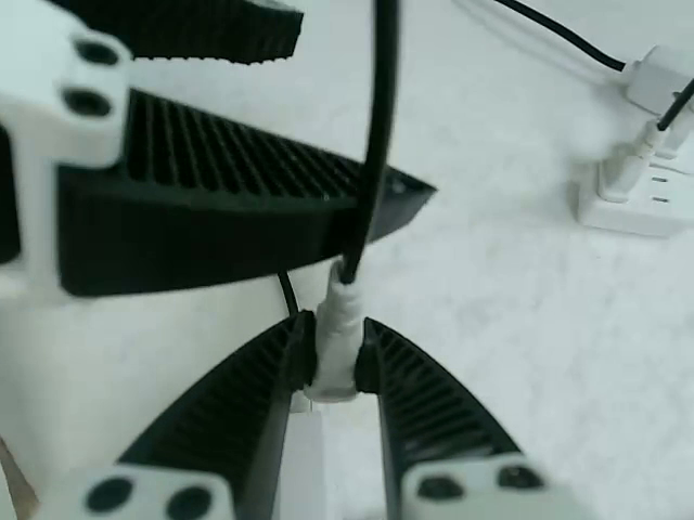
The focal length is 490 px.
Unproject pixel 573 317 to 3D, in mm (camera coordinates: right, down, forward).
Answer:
(107, 30, 229)

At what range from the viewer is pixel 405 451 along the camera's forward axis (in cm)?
8.5

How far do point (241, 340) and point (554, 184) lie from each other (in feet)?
0.597

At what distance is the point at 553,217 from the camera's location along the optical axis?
25.5cm

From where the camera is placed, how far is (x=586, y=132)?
0.912ft

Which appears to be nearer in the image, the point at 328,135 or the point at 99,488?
the point at 99,488

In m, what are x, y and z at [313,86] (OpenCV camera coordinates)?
(-0.018, -0.107, 0.317)

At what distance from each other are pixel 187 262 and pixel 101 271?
12mm

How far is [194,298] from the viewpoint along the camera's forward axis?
25.1cm

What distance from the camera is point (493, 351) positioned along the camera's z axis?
225 mm

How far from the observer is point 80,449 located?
0.220 m

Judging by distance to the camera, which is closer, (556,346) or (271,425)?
(271,425)

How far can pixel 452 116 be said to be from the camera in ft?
0.961

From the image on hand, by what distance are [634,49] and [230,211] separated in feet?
1.068

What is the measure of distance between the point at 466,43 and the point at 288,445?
10.44 inches

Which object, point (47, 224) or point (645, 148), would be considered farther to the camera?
point (645, 148)

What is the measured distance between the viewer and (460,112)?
0.294 m
